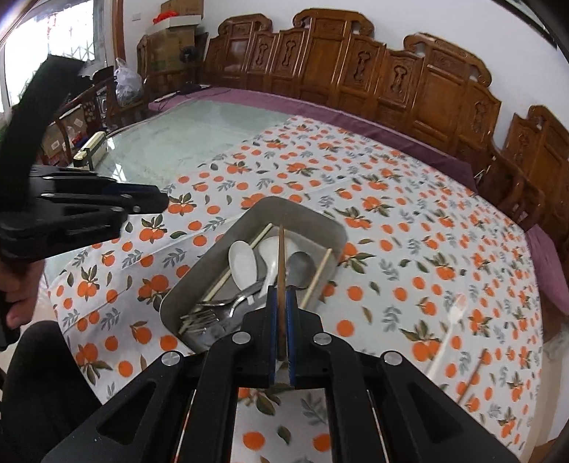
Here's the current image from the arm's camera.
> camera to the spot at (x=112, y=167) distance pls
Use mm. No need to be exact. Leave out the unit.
452
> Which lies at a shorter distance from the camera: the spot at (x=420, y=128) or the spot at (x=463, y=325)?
spot at (x=463, y=325)
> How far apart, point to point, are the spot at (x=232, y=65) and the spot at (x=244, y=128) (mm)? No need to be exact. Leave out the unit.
1310
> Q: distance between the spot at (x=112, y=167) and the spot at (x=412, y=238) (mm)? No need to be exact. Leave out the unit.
702
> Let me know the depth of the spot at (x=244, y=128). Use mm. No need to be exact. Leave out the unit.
581
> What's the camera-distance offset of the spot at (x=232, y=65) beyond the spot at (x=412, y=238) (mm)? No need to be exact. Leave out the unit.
1033
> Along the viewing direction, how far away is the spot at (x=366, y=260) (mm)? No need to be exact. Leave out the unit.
302
